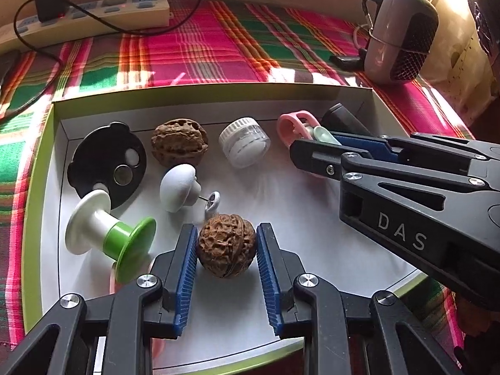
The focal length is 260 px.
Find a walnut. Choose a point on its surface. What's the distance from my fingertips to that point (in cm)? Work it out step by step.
Where the fingertips would meet: at (225, 232), depth ~ 13.1 cm
Walnut: at (226, 240), depth ~ 10.7 cm
Forward = object depth - fingertip depth = 10.7 - 13.1 = -2.4 cm
Right of the fingertips ~ 0.1 cm
Down from the fingertips ~ -0.2 cm
Straight-line distance = sqrt(forward**2 + right**2 + down**2) = sqrt((-2.4)**2 + 0.1**2 + (-0.2)**2) = 2.4 cm
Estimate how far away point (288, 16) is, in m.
0.377
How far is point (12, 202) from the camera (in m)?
0.123
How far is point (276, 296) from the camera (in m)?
0.073
